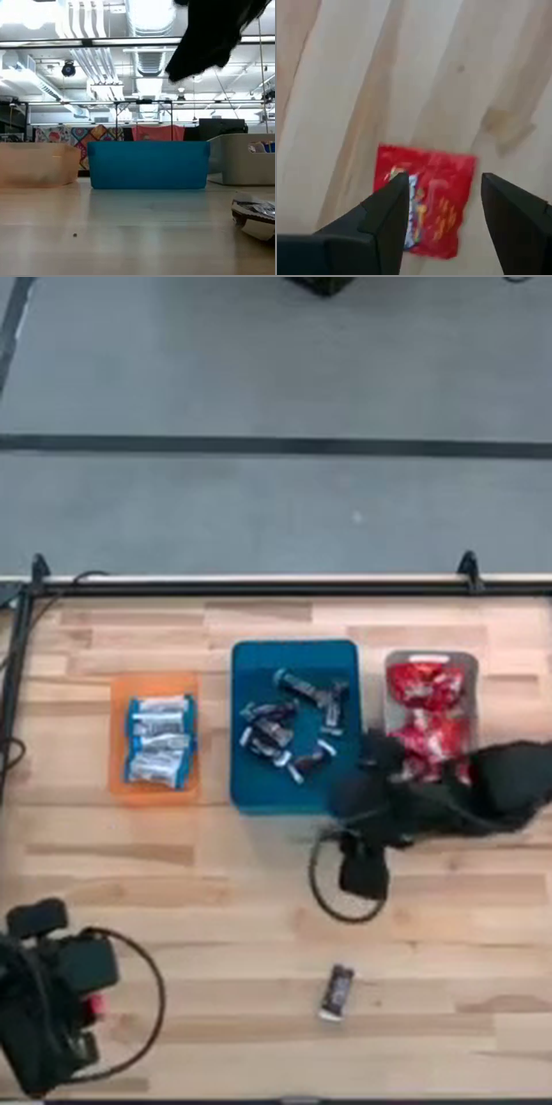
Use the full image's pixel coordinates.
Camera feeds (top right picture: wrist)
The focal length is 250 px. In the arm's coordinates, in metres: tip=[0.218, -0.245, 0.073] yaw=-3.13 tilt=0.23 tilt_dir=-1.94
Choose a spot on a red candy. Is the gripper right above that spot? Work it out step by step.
Red candy: at (425, 200)
Where the gripper would land: (428, 152)
Gap right in the picture ~ -0.002 m
Gap up in the picture ~ -0.037 m
Picture right, in the arm's axes = (cos(yaw), sin(yaw)) = (cos(-3.13), sin(-3.13)) = (-1.000, -0.012)
Picture up, in the arm's axes = (-sin(yaw), cos(yaw)) = (0.012, -1.000)
Move = gap right * picture right + gap up * picture up = -0.002 * (-1.000, -0.012) + (-0.037) * (0.012, -1.000) = (0.002, 0.037) m
Target = tip + move = (0.218, -0.245) + (0.002, 0.037) = (0.220, -0.208) m
Distance to move = sqrt(0.002**2 + 0.037**2) = 0.037 m
Lined up (within 0.02 m)? 0.037 >= 0.02, so no
